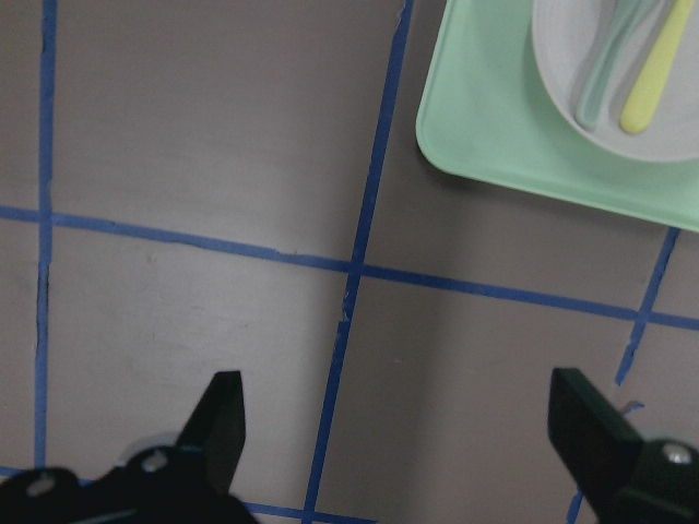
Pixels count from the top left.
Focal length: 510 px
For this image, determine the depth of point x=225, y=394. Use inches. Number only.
5.1
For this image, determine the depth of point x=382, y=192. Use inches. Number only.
15.0
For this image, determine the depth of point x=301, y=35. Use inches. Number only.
13.9
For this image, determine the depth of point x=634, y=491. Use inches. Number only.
3.5
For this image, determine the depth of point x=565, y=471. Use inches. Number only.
17.7
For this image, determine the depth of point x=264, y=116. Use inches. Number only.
14.4
